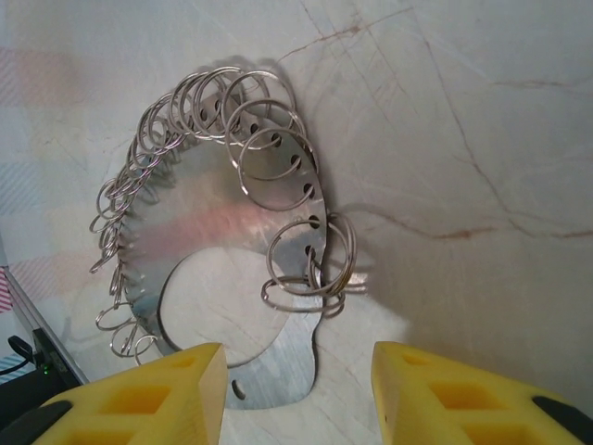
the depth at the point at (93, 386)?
2.7 in
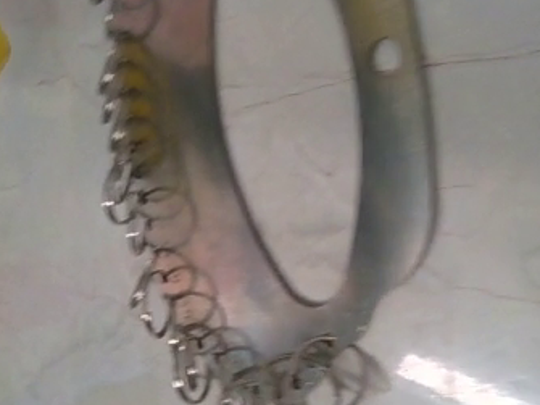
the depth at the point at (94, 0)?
9.5 in
